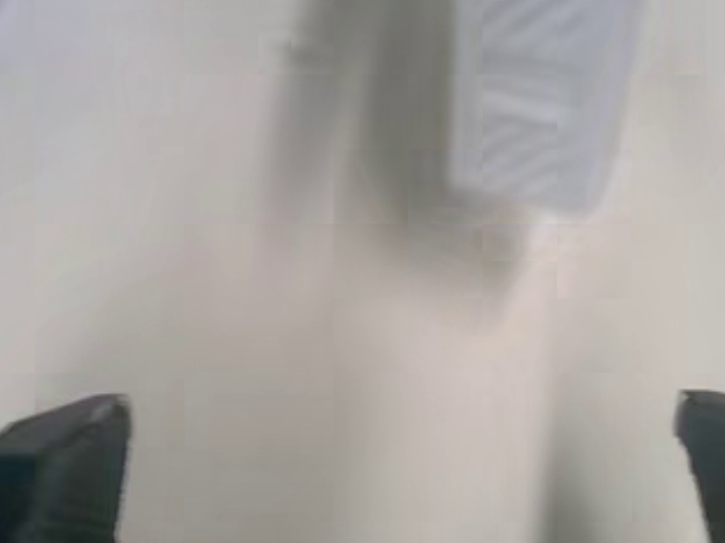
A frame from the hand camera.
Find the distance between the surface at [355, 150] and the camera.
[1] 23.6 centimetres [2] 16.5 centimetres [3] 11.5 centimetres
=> [2]
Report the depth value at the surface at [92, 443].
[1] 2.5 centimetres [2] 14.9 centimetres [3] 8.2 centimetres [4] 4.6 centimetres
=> [3]
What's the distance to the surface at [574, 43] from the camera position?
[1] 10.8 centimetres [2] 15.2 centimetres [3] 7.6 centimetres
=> [1]
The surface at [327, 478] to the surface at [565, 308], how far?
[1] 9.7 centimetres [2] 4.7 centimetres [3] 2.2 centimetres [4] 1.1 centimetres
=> [2]
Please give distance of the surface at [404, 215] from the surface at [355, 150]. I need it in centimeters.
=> 1.7 centimetres
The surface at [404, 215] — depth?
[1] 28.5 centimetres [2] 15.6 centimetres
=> [2]
